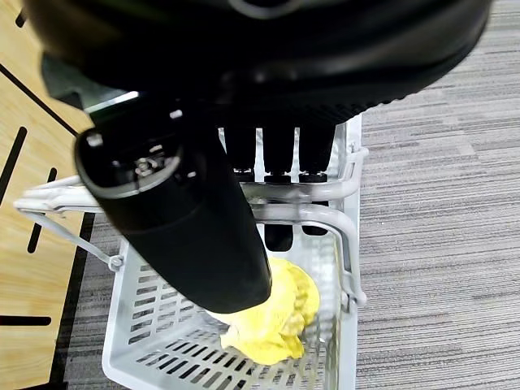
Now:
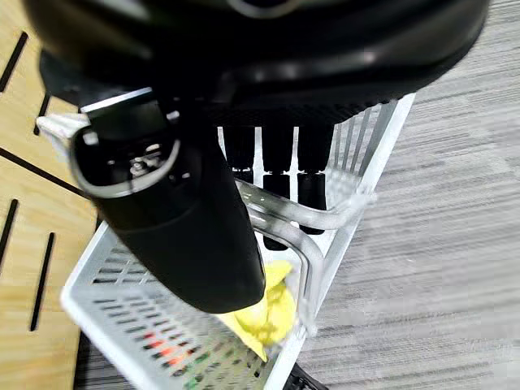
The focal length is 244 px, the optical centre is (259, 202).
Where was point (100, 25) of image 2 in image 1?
on the gripper
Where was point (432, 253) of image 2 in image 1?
[403, 218]
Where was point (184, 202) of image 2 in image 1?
on the gripper
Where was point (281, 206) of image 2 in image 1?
moved
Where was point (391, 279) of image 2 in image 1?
[366, 237]
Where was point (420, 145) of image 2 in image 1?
[399, 128]
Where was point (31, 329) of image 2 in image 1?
[28, 254]
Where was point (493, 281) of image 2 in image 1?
[454, 243]
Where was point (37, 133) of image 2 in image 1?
hidden
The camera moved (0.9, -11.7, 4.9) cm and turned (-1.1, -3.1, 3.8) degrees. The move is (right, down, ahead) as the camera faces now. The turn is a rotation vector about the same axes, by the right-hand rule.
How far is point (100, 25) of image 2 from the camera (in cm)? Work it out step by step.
Match in image 1: it moves with the camera, so can't triangulate
Estimated depth ≈ 4.0 cm
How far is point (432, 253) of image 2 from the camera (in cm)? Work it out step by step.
Match in image 1: (403, 218)
Lens distortion: small
Corrected for the turn = (403, 218) rotated by (1.1, 3.1, -3.8) degrees = (422, 203)
Parallax in y = 203 − 253 = -50 px
Pixels from centre = 203 − 202 = 1 px
Depth = (focal length × move down − pixels from centre × move ahead) ÷ parallax = (244 × (-11.7) − 1 × 4.9) ÷ (-50) = (-2854.8 − 4.9) ÷ (-50) = -2859.7 ÷ (-50) = 57.2 cm
